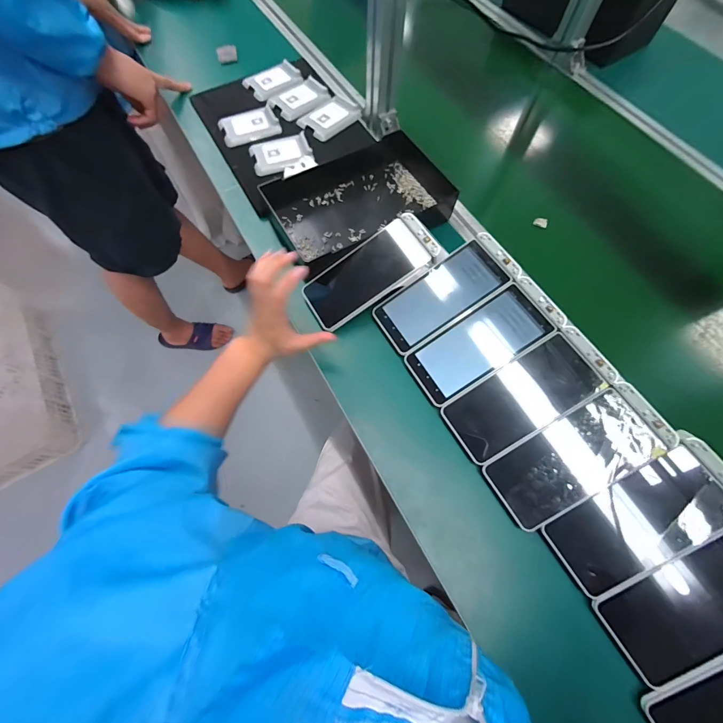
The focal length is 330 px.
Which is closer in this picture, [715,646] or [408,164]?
[715,646]

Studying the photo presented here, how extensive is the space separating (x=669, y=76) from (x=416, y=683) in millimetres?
1068

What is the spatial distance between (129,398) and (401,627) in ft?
4.739

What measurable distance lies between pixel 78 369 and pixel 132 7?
3.768 ft

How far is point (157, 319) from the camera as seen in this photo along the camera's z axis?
1122mm

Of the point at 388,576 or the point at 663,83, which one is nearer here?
the point at 388,576

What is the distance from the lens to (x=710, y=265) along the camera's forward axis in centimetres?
66.2

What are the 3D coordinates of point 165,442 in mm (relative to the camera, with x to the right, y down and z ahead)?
(-219, 90, 366)

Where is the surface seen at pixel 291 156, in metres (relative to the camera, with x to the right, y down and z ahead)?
(-0.121, -0.356, 0.571)

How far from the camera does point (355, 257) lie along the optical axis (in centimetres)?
46.9

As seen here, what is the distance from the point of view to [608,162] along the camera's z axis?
73.5 cm

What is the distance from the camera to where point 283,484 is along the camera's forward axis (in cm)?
116.6

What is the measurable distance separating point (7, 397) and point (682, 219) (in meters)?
1.850

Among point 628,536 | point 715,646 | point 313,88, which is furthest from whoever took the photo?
point 313,88

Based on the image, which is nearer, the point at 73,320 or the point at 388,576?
the point at 388,576

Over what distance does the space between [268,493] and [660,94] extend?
1455 millimetres

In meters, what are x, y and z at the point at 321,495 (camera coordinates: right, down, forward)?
(-0.071, 0.238, 0.584)

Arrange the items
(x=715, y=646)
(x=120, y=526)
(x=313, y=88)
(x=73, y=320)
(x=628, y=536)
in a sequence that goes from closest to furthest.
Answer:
(x=120, y=526), (x=715, y=646), (x=628, y=536), (x=313, y=88), (x=73, y=320)

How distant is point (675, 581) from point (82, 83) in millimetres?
1026

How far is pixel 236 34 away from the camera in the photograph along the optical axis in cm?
89.4

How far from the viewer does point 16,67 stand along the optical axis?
46.1 centimetres

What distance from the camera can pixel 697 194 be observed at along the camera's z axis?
2.044 feet

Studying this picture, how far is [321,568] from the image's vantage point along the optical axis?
0.892 feet
